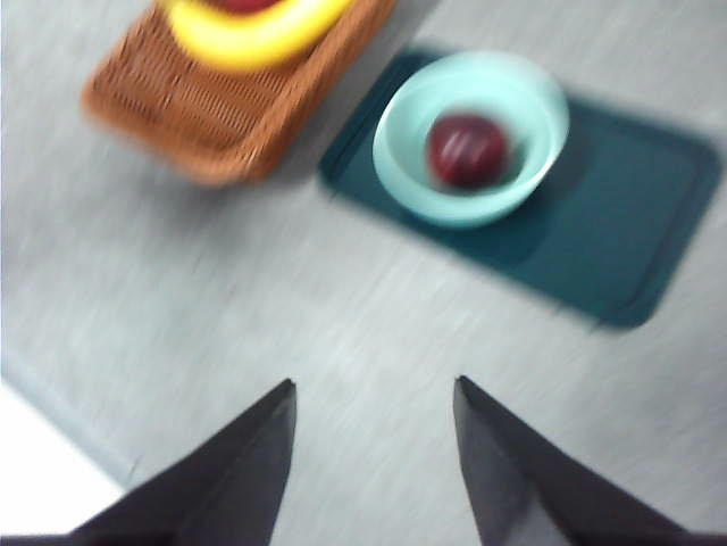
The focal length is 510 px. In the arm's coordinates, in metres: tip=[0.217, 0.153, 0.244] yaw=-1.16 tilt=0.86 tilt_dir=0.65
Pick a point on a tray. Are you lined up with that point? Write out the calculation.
Tray: pixel (636, 228)
Spot straight below the gripper: (468, 475)
Offset right in the image: about 0.124 m
Offset up in the image: about 0.152 m
Image right, in the arm's axes = (cos(yaw), sin(yaw)) = (cos(-1.16), sin(-1.16)) = (0.399, -0.917)
Image up, in the arm's axes = (-sin(yaw), cos(yaw)) = (0.917, 0.399)
Move = offset right * image right + offset up * image up = 0.124 * (0.399, -0.917) + 0.152 * (0.917, 0.399) = (0.189, -0.053) m
Target = tip + move = (0.217, 0.153) + (0.189, -0.053) = (0.406, 0.100) m
Distance to move = sqrt(0.189^2 + (-0.053)^2) = 0.196 m
Lined up (within 0.02 m)? 0.196 >= 0.02, so no
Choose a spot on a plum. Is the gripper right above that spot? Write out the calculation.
Plum: pixel (466, 150)
Spot straight below the gripper: (468, 475)
Offset right in the image: about 0.020 m
Offset up in the image: about 0.193 m
Image right, in the arm's axes = (cos(yaw), sin(yaw)) = (cos(-1.16), sin(-1.16)) = (0.399, -0.917)
Image up, in the arm's axes = (-sin(yaw), cos(yaw)) = (0.917, 0.399)
Move = offset right * image right + offset up * image up = 0.020 * (0.399, -0.917) + 0.193 * (0.917, 0.399) = (0.185, 0.059) m
Target = tip + move = (0.217, 0.153) + (0.185, 0.059) = (0.402, 0.212) m
Distance to move = sqrt(0.185^2 + 0.059^2) = 0.194 m
Lined up (within 0.02 m)? 0.194 >= 0.02, so no
